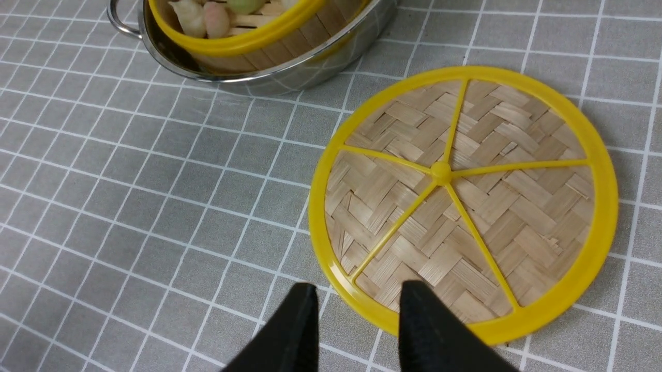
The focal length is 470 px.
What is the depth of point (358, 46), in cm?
42.2
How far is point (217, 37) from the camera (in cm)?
42.9
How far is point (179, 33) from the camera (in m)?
0.431
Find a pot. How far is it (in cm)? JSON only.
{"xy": [302, 73], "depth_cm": 40.9}
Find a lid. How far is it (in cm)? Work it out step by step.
Position in the image: (479, 216)
Edge pixels: (312, 186), (616, 220)
Apparent span = √((616 − 312)² + (220 − 186)²) = 306 px
Physical span ≈ 22.1 cm
Distance = focal length × physical span ÷ apparent span = 470 × 22.1 ÷ 306 = 33.9 cm
